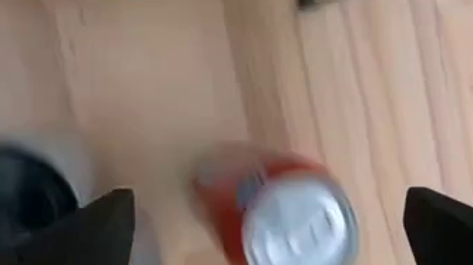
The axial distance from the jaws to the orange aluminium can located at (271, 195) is 7.8 cm.
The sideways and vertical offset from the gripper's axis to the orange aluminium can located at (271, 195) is 0.6 cm to the right and 4.3 cm down.
